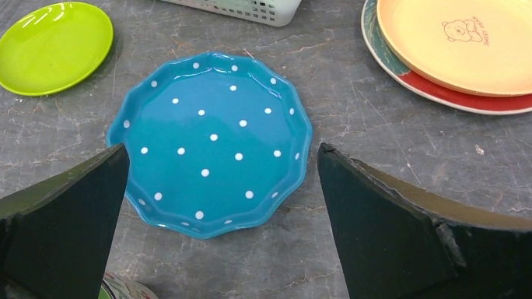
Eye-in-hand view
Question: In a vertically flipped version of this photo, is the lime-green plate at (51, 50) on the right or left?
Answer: left

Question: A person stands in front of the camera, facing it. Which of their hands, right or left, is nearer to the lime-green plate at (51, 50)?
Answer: right

